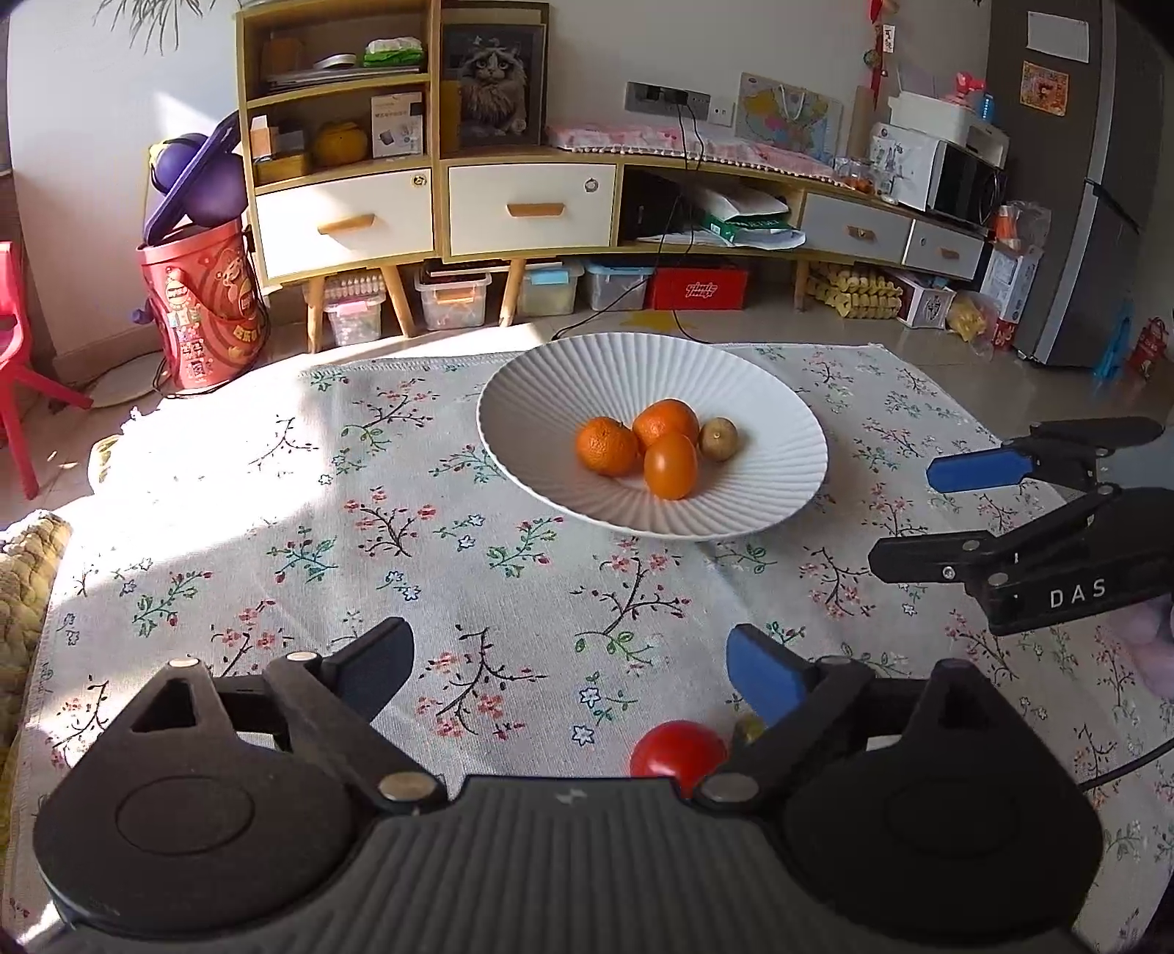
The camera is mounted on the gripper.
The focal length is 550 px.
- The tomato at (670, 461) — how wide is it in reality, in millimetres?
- 30 mm
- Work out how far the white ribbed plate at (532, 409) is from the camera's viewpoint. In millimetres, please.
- 336 mm
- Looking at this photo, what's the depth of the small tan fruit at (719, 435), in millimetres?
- 318 mm
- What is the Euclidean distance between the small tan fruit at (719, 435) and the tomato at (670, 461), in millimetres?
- 48 mm
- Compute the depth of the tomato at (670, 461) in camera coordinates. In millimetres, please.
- 291 mm
